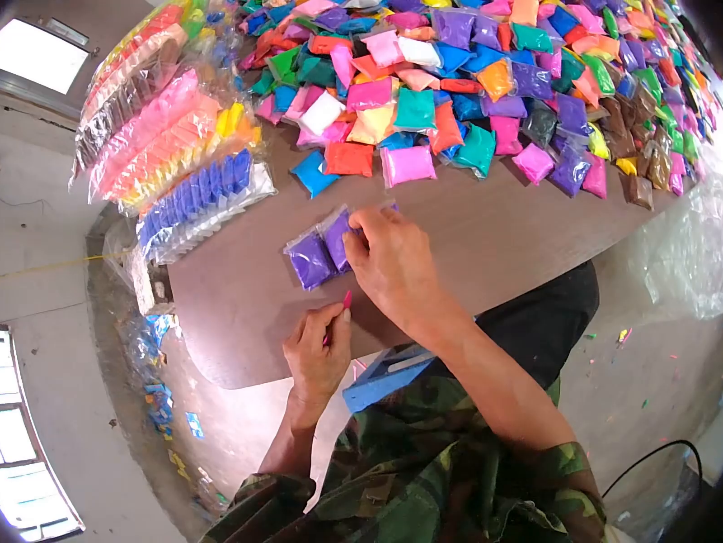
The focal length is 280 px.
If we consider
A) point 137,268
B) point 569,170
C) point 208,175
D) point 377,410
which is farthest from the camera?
point 137,268

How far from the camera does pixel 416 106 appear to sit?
291 millimetres

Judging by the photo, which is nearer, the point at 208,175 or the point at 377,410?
the point at 208,175

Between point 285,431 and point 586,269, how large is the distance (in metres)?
0.483

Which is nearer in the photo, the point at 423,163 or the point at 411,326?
the point at 411,326

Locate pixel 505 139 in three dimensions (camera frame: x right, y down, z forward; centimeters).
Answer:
(19.2, -17.3, 30.2)

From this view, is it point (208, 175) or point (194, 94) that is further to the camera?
point (208, 175)

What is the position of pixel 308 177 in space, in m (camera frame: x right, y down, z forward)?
(-0.074, -0.133, 0.372)

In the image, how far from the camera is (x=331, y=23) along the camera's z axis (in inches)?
12.29

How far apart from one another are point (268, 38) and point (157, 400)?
1968 mm

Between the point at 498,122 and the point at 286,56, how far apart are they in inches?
13.96

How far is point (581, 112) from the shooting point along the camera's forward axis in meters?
0.238

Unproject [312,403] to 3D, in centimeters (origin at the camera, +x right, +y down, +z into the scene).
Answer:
(-6.1, 16.9, 32.5)

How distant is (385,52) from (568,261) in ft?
1.221

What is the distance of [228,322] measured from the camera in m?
0.429

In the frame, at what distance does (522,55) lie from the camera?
9.94 inches

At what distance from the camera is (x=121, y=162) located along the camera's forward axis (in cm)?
27.4

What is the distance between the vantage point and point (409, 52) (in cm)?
27.8

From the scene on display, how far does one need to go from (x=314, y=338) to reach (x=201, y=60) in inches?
16.63

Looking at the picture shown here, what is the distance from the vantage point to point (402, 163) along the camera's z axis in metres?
0.336

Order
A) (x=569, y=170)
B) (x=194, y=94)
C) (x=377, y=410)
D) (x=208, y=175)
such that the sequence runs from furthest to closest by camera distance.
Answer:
(x=377, y=410) → (x=208, y=175) → (x=569, y=170) → (x=194, y=94)

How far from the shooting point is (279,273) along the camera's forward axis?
40.6 centimetres

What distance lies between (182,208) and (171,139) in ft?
0.359
